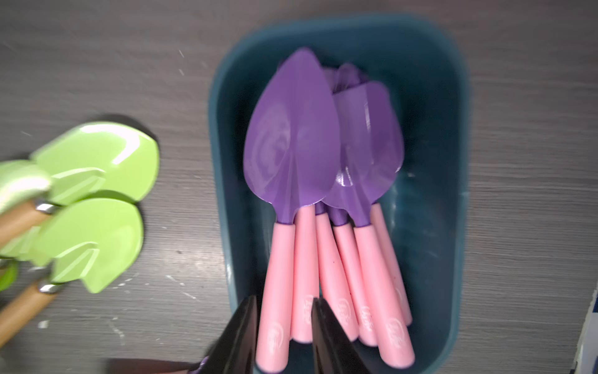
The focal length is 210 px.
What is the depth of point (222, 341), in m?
0.073
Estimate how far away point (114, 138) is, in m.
0.188
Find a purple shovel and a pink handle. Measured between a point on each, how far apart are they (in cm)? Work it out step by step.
Purple shovel: pixel (291, 155), depth: about 15.3 cm
Pink handle: pixel (395, 348), depth: about 15.9 cm
Difference across the image: about 15.8 cm
Depth difference = 15.9 - 15.3 = 0.6 cm
Distance = sqrt(difference across the image^2 + depth difference^2) = sqrt(15.8^2 + 0.6^2) = 15.8 cm
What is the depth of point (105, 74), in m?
0.189
